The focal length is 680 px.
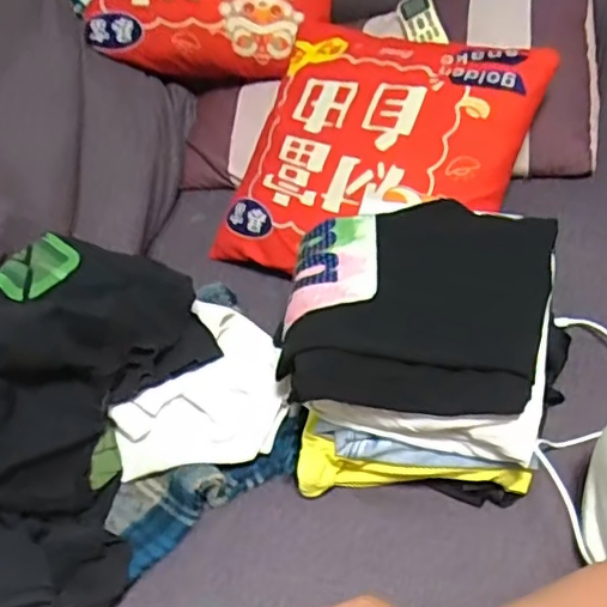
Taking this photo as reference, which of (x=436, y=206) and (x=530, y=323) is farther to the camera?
(x=436, y=206)

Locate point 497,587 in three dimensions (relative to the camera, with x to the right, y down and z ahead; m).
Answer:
(0.165, 0.242, 0.546)

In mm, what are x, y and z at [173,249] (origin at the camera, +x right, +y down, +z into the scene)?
(-178, -72, 1019)

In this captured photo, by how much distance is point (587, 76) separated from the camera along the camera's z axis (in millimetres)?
872

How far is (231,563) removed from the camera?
619mm

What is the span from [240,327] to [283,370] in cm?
15.5

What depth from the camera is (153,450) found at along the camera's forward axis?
696mm

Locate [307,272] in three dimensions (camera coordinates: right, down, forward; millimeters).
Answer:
(6, -29, 697)

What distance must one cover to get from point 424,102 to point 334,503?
0.463 m

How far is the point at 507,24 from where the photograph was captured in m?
1.046

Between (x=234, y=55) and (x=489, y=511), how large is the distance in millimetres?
726

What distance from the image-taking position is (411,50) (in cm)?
87.5

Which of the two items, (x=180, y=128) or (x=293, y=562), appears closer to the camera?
(x=293, y=562)

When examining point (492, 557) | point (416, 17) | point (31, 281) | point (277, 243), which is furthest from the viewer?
point (416, 17)

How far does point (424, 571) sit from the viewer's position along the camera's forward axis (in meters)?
0.570

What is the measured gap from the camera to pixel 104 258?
76.0 centimetres

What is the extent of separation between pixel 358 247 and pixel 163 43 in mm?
507

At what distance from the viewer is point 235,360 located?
28.75 inches

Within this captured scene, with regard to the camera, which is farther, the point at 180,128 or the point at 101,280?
the point at 180,128

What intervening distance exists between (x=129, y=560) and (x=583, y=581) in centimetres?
42.3

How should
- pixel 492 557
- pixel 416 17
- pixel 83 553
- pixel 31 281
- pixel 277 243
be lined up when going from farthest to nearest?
pixel 416 17 > pixel 277 243 > pixel 31 281 > pixel 83 553 > pixel 492 557

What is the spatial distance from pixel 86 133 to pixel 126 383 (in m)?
0.420

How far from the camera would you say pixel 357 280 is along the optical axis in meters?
0.650
